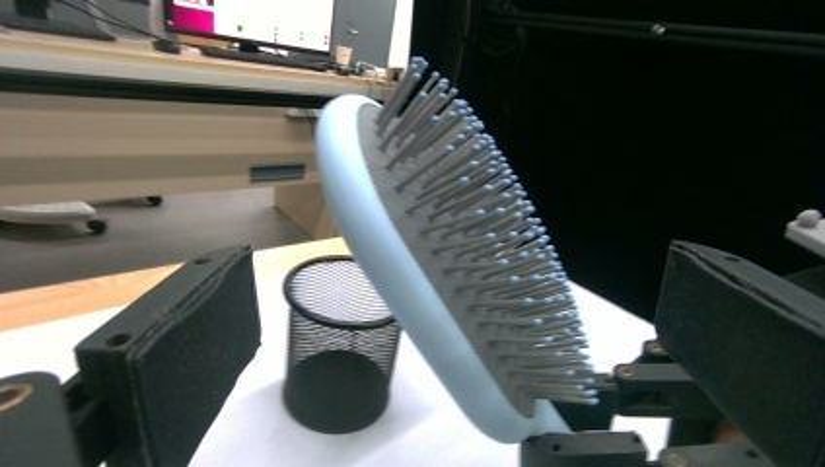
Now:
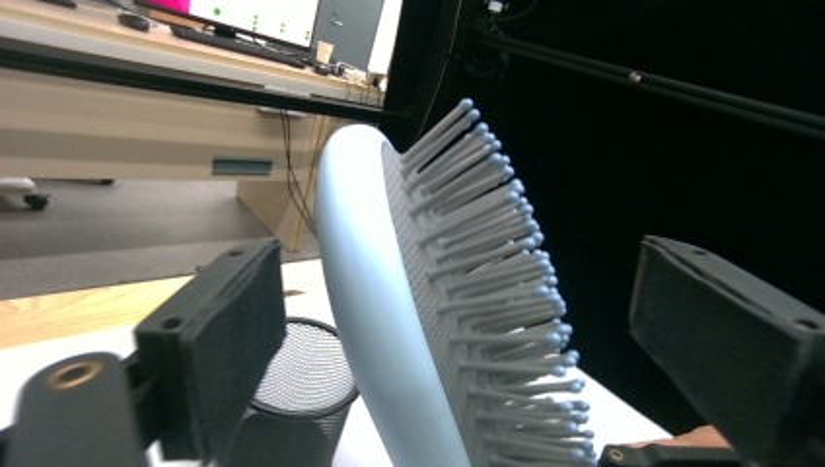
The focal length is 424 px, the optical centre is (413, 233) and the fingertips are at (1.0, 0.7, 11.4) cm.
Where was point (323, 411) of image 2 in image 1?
[377, 322]
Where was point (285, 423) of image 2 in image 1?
[343, 333]
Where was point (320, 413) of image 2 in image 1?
[374, 323]
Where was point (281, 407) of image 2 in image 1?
[339, 319]
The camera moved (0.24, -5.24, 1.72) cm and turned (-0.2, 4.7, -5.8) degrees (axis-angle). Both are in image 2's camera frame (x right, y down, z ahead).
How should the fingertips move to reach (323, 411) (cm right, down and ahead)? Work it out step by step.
In image 1: (377, 322)
Lens distortion: small
Without the rotation = (377, 322) rotated by (0.2, -4.7, 5.8) degrees = (333, 316)
Parallax in y = 316 - 411 = -95 px
Pixels from centre = 316 - 233 = 83 px
Depth = (focal length * move down - pixels from centre * move ahead) / parallax = (424 * (-5.24) - 83 * 1.72) / (-95) = (-2221.76 - 142.76) / (-95) = -2364.52 / (-95) = 24.9 cm
Right of the camera = (x - centre x) * depth / focal length = (323 - 413) * 24.9 / 424 = -5.3 cm
Down from the camera = (y - centre y) * depth / focal length = (411 - 233) * 24.9 / 424 = 10.5 cm
From the fingertips = (right, down, depth) - fingertips = (-5.3, 10.5, 24.9) - (1.0, 0.7, 11.4) = (-6.3, 9.8, 13.5) cm
Between the fingers? no
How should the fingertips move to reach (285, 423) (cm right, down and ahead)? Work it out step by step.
In image 1: (343, 333)
Lens distortion: small
Without the rotation = (343, 333) rotated by (0.2, -4.7, 5.8) degrees = (297, 324)
Parallax in y = 324 - 423 = -99 px
Pixels from centre = 324 - 233 = 91 px
Depth = (focal length * move down - pixels from centre * move ahead) / parallax = (424 * (-5.24) - 91 * 1.72) / (-99) = (-2221.76 - 156.52) / (-99) = -2378.28 / (-99) = 24.0 cm
Right of the camera = (x - centre x) * depth / focal length = (285 - 413) * 24.0 / 424 = -7.2 cm
Down from the camera = (y - centre y) * depth / focal length = (423 - 233) * 24.0 / 424 = 10.8 cm
From the fingertips = (right, down, depth) - fingertips = (-7.2, 10.8, 24.0) - (1.0, 0.7, 11.4) = (-8.2, 10.1, 12.6) cm
Between the fingers? no
